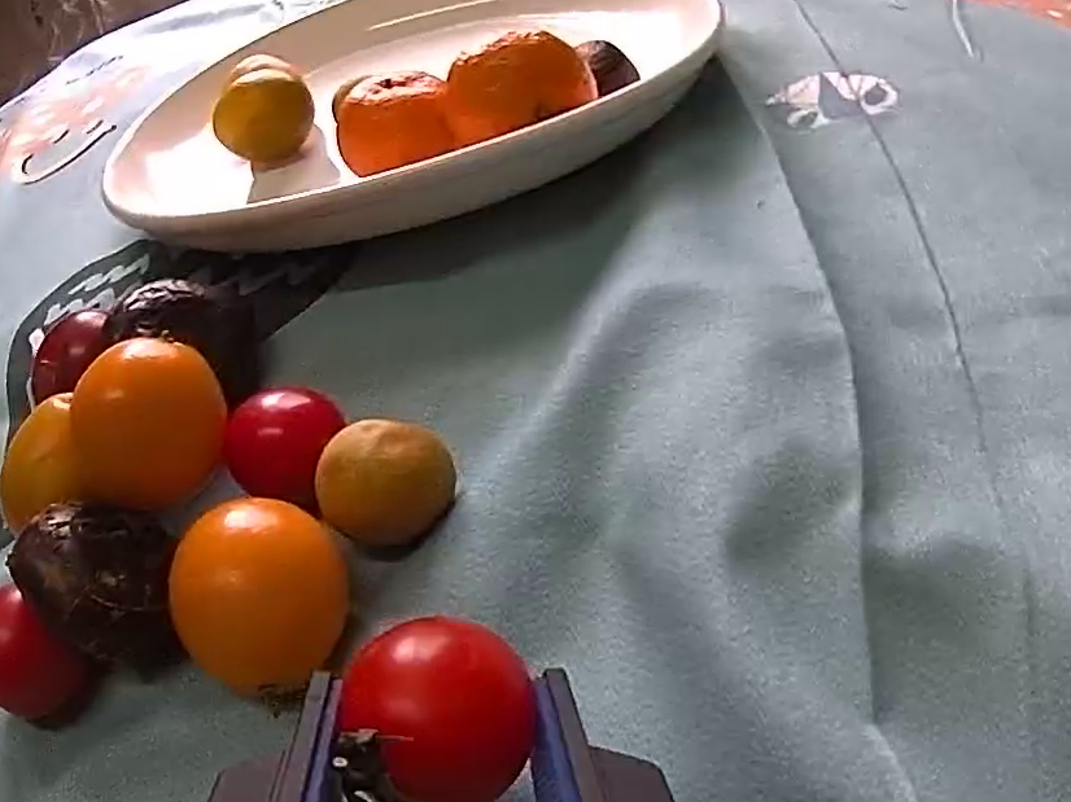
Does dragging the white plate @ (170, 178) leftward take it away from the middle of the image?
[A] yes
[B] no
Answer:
[A]
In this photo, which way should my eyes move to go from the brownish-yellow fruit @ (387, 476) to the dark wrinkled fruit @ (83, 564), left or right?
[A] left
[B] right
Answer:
[A]
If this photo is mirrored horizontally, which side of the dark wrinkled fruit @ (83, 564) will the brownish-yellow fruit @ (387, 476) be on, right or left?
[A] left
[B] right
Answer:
[A]
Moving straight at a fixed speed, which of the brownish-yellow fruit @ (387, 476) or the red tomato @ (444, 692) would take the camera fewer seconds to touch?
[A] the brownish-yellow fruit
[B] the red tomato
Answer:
[B]
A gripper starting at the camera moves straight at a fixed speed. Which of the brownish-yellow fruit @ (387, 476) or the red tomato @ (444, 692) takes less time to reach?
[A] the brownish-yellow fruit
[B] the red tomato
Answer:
[B]
